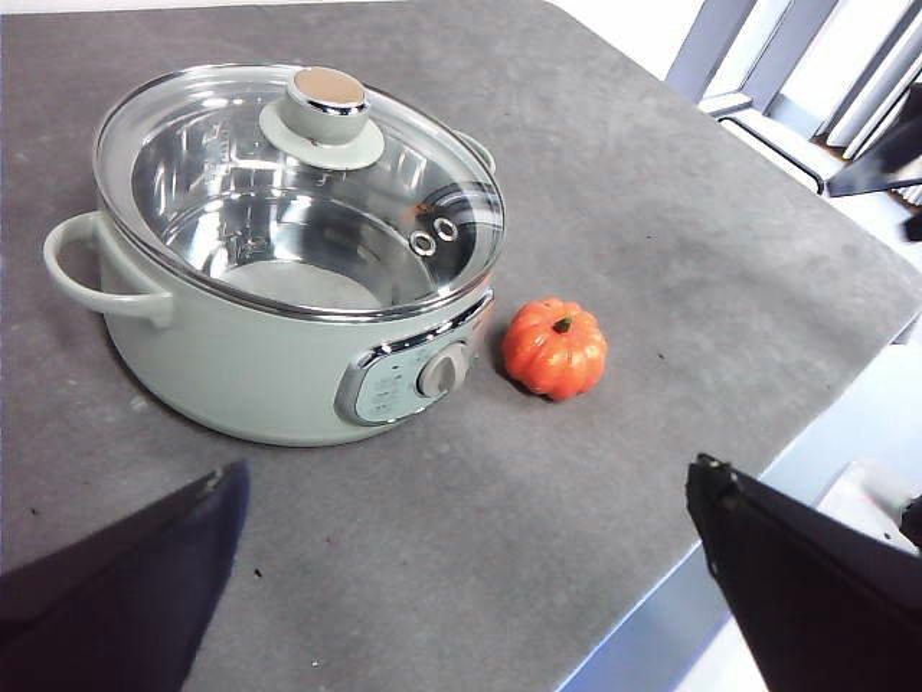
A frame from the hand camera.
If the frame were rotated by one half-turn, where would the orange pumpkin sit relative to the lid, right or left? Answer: left
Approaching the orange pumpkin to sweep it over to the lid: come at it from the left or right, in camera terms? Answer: right
